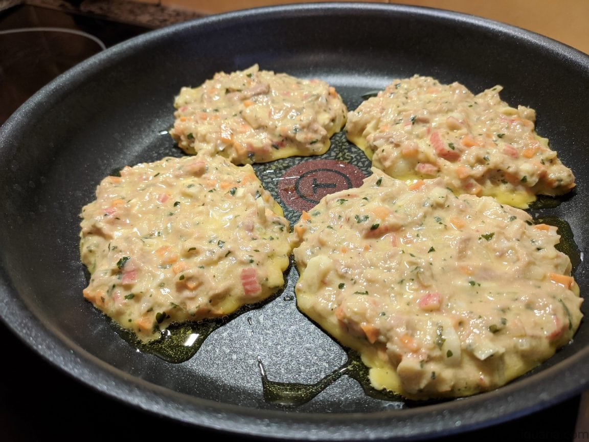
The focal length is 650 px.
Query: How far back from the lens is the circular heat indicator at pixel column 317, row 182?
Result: Around 0.308 m.
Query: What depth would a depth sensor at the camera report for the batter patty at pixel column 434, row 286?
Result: It's 0.238 m away.
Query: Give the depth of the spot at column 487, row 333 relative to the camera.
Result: Roughly 0.225 m from the viewpoint.
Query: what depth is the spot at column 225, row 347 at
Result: It's about 0.251 m away.
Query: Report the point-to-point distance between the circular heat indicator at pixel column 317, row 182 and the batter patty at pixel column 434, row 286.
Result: Close to 0.091 m.
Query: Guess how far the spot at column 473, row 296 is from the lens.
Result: Around 0.237 m.
